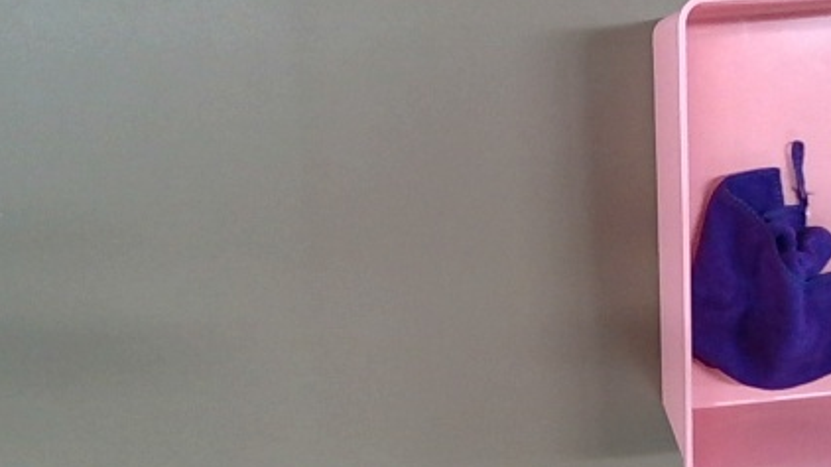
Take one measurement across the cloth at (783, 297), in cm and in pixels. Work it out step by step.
Actual span ≈ 17.0 cm
Edges: (723, 177), (822, 374)
Span in the image = √((822 − 723)² + (374 − 177)²) = 220 px
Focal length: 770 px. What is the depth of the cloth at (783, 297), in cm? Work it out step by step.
Depth = focal length × actual span ÷ span in the image = 770 × 17.0 ÷ 220 = 59.5 cm
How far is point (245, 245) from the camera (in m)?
0.563
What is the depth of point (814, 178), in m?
0.569
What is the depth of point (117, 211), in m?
0.553
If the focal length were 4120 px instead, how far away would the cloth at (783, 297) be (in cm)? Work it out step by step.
Depth = focal length × actual span ÷ span in the image = 4120 × 17.0 ÷ 220 = 318.4 cm
